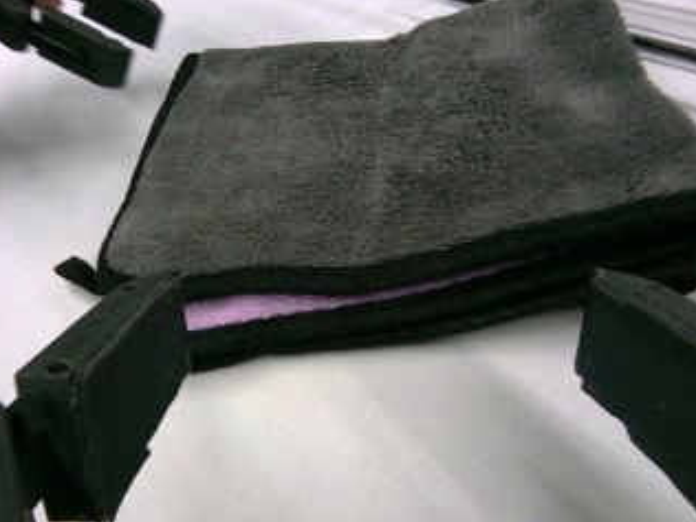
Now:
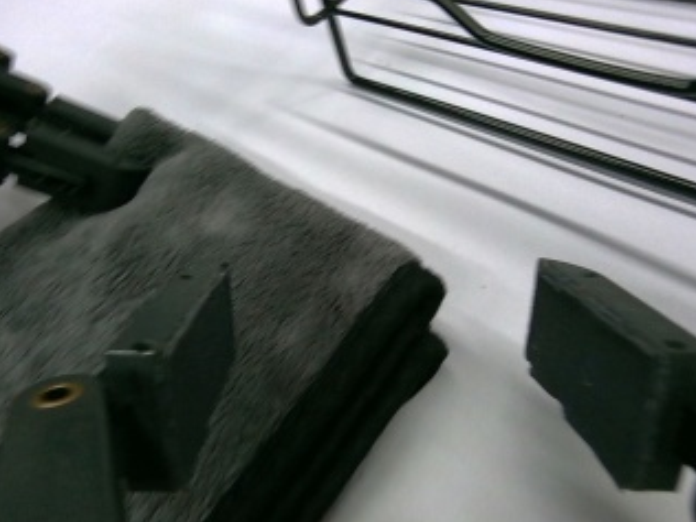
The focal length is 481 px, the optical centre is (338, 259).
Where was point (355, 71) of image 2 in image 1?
out of view
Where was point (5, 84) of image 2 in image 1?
moved
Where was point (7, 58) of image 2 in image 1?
out of view
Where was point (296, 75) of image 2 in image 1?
out of view
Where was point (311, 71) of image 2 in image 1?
out of view
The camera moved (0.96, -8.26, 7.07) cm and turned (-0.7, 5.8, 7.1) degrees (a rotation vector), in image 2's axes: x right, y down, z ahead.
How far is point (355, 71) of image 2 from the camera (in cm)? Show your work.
Match in image 1: out of view, so can't triangulate
Depth: about 20.7 cm
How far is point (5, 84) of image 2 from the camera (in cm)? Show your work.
Match in image 1: it moved, so can't triangulate
Depth: about 17.1 cm
